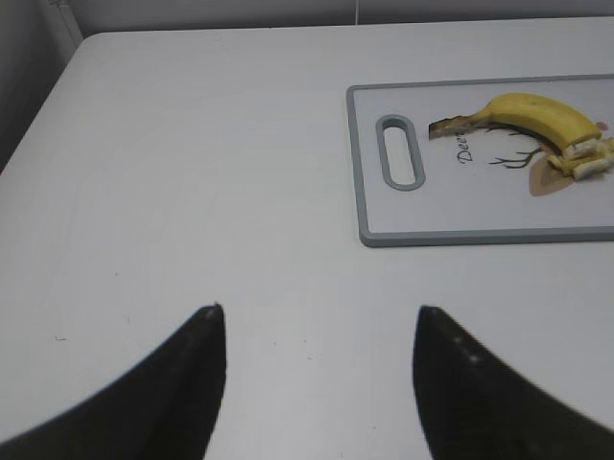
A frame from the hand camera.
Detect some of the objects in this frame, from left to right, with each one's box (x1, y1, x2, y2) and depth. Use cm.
1. gray cutting board: [347, 75, 614, 246]; 43.9 cm
2. yellow banana: [429, 93, 602, 154]; 45.4 cm

